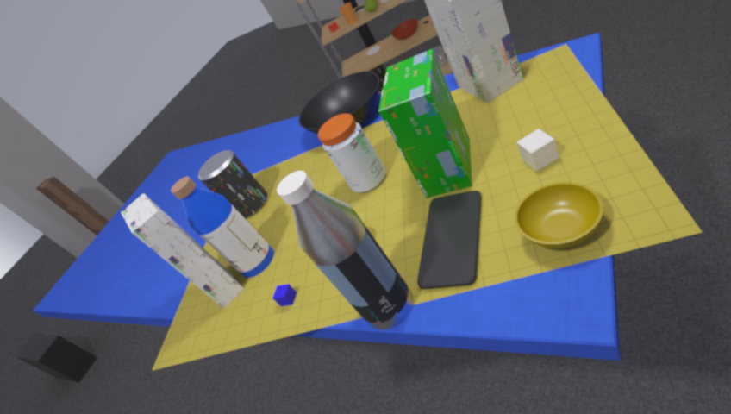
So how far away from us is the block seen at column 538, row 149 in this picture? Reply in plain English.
Measured from the camera, the block seen at column 538, row 149 is 52.7 centimetres away.
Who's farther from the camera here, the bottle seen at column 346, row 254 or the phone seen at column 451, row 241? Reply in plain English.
Given the bottle seen at column 346, row 254 and the phone seen at column 451, row 241, the farther one from the lens is the phone.
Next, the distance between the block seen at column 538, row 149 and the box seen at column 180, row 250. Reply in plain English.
From the block seen at column 538, row 149 to the box seen at column 180, row 250 it is 47.7 centimetres.
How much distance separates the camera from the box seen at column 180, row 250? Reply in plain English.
The box seen at column 180, row 250 is at a depth of 58.7 centimetres.
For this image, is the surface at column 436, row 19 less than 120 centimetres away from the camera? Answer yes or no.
Yes.
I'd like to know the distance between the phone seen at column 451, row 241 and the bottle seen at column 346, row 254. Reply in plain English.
Measured in 3D, the distance from the phone seen at column 451, row 241 to the bottle seen at column 346, row 254 is 16.2 centimetres.
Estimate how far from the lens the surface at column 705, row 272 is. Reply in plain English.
The depth of the surface at column 705, row 272 is 118.5 centimetres.
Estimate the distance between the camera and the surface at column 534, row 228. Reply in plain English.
The depth of the surface at column 534, row 228 is 48.1 centimetres.
